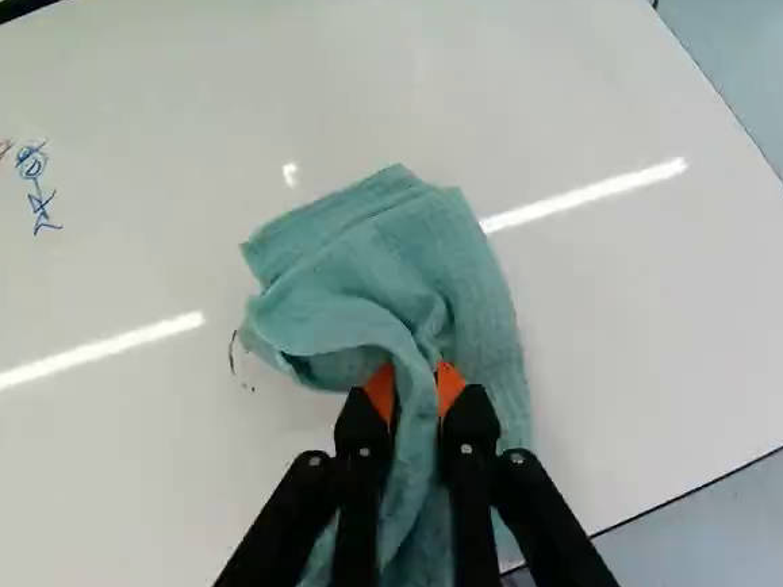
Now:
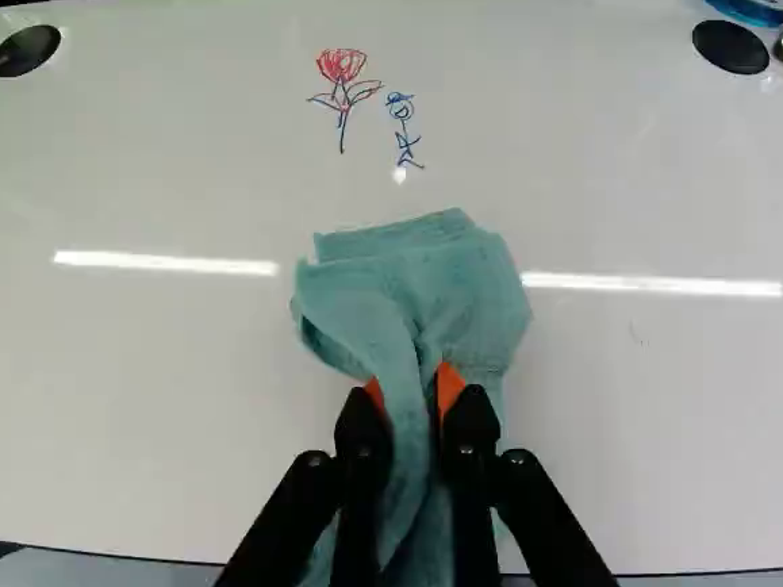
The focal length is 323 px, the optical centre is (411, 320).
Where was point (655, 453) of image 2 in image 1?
hidden
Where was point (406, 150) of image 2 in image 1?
[41, 213]
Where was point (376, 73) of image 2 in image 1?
[4, 133]
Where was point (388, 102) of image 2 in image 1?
[18, 162]
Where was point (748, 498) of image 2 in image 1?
hidden
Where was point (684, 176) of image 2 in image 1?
[364, 130]
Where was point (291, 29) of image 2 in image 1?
out of view
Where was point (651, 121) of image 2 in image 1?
[319, 75]
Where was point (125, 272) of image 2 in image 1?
out of view
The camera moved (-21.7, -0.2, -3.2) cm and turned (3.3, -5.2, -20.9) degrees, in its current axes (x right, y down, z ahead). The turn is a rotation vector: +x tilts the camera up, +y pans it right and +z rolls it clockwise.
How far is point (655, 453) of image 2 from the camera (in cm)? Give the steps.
Same point in image 1: hidden, so can't triangulate
Depth by eye ≈ 22.9 cm
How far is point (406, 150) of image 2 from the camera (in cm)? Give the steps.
Same point in image 1: (41, 213)
Lens distortion: too large to triangulate
Depth by eye ≈ 30.9 cm
